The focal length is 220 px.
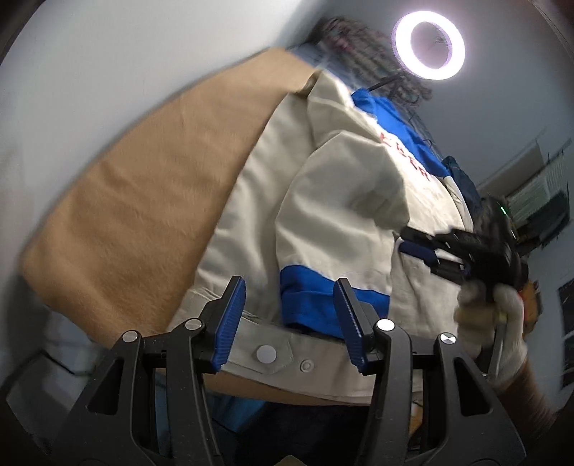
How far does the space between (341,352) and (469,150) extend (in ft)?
7.58

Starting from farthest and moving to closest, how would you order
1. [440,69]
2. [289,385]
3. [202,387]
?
[440,69]
[289,385]
[202,387]

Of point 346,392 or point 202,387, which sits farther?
point 346,392

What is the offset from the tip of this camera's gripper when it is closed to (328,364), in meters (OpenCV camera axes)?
(0.037, 0.087, 0.036)

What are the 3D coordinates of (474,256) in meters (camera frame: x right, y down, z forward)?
(0.237, 0.039, 0.204)

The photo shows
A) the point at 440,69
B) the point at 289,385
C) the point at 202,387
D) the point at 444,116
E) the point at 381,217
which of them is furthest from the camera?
the point at 444,116

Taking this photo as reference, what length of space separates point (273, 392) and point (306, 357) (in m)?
0.04

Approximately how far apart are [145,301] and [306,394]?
156 mm

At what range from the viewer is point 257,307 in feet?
0.57

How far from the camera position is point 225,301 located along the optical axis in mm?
95

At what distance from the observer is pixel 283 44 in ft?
1.98

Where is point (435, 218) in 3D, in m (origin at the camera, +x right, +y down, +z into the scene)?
(0.326, -0.016, 0.407)

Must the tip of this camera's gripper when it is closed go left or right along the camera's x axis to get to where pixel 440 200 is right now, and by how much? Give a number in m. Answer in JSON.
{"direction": "right", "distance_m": 0.400}

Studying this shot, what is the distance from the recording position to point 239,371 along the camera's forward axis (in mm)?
140

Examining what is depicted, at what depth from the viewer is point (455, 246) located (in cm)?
22.4

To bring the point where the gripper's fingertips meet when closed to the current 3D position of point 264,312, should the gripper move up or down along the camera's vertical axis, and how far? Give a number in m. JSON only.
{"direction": "down", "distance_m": 0.037}

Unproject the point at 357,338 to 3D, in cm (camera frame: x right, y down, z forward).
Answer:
(2.7, 4.3, 7.4)

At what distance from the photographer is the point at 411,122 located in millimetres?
980

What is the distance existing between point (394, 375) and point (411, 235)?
0.26 meters

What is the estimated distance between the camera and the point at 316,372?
0.521 ft

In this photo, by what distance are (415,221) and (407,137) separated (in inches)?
15.74

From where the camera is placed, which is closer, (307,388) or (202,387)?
(202,387)

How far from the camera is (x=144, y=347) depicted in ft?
0.20

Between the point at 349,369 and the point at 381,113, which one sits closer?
the point at 349,369

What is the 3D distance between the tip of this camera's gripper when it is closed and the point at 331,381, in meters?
0.12

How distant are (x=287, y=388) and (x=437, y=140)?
7.041 feet

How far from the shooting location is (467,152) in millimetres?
1514
